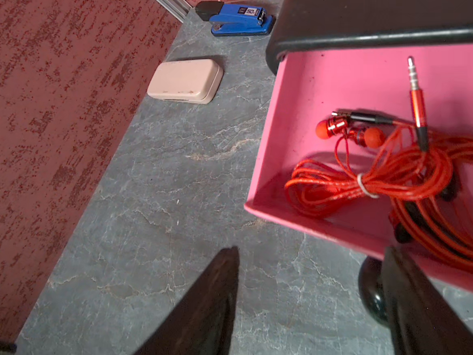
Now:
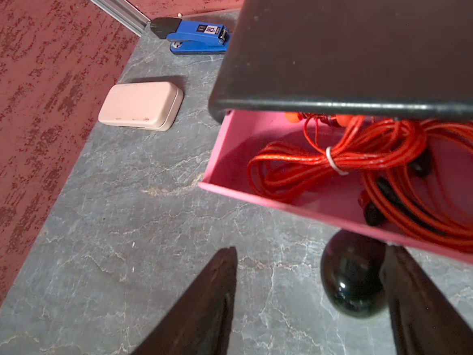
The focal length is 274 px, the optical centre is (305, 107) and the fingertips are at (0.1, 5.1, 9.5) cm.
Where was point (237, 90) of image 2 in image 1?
[295, 33]
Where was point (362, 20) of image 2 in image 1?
out of view
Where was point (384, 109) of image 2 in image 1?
[425, 36]
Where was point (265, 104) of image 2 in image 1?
[320, 42]
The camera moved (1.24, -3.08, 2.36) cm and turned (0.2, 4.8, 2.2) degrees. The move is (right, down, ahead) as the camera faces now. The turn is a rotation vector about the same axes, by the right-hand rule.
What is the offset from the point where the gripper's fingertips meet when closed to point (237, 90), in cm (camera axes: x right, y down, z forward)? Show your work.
Same point in image 1: (295, 33)
Lens distortion: small, but non-square pixels can throw off triangulation
Depth ~ 13.3 cm
Right of the camera = (x - centre x) * depth / focal length = (237 - 305) * 13.3 / 274 = -3.3 cm
Down from the camera = (y - centre y) * depth / focal length = (90 - 107) * 13.3 / 274 = -0.8 cm
Offset = (right, down, depth) - fingertips = (-3.3, -0.8, 13.3) - (0.1, 5.1, 9.5) = (-3.4, -5.9, 3.8) cm
Would the fingertips close on that exact spot? no
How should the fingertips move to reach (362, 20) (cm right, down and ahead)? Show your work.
Same point in image 1: out of view, so can't triangulate
Depth ~ 11.8 cm
Right of the camera ~ 2.4 cm
Down from the camera ~ -3.5 cm
Offset = (right, down, depth) - fingertips = (2.4, -3.5, 11.8) - (0.1, 5.1, 9.5) = (2.3, -8.6, 2.3) cm
Would the fingertips close on that exact spot? no
